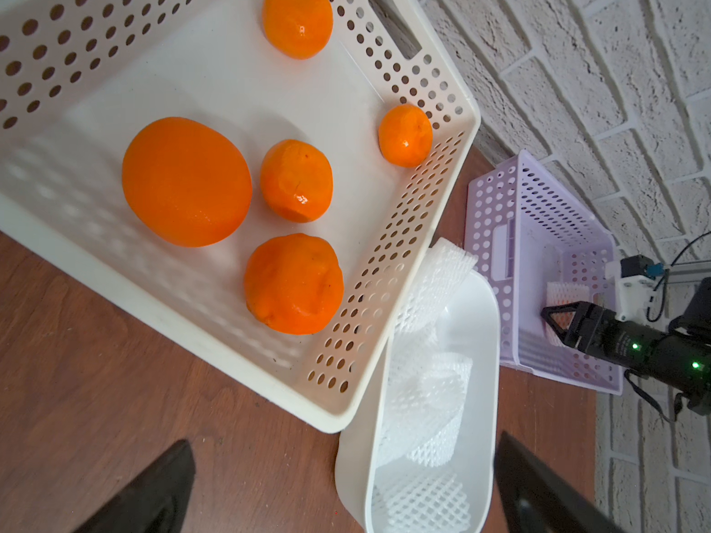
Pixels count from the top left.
Question: The arm must reach the orange seen at <188, 189>, starting from the fruit seen at <297, 13>; which direction across the image is that, left or right?
Answer: left

Question: During a left-to-right gripper sweep in the camera's view, is the orange seen at <188, 189> reached after or before the gripper's present spot?
Answer: before

